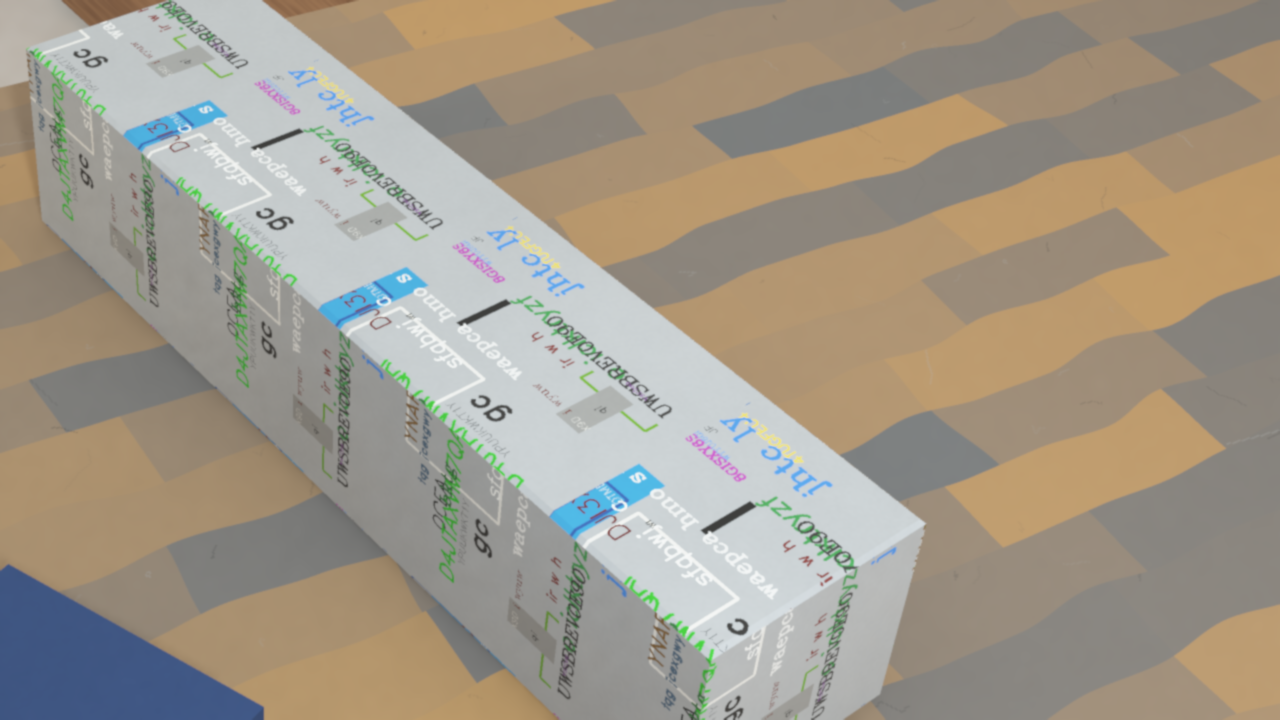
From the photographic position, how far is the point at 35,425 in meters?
0.37

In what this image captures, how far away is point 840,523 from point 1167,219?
6.59 inches

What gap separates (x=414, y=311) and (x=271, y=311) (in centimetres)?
2.7

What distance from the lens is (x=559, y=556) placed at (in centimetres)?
31.6

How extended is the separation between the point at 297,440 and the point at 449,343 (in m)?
0.04

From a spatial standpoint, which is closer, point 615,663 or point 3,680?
point 3,680

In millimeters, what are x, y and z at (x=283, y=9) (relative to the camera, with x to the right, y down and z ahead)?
(-225, -222, 1375)

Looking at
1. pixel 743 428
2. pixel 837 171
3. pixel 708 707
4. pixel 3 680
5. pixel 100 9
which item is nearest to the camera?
pixel 3 680

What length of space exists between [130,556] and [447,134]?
13.2 cm

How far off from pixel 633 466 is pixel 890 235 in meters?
0.14

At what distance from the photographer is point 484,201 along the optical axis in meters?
0.37

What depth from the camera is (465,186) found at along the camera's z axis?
1.216ft

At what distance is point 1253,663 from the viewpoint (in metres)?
0.36

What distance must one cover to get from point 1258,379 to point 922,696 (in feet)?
0.37

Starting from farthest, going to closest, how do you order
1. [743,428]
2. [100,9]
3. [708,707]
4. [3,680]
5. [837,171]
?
[100,9], [837,171], [743,428], [708,707], [3,680]

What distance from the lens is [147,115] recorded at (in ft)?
1.23

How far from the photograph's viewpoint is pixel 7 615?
28.5cm

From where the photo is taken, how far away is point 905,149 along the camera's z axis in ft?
1.52

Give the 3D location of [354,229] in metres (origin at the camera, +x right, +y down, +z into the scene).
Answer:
(-0.047, -0.022, 0.358)

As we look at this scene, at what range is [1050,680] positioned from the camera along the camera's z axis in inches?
13.93

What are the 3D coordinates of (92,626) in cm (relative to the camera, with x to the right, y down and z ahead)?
(-7.2, 3.5, 28.5)
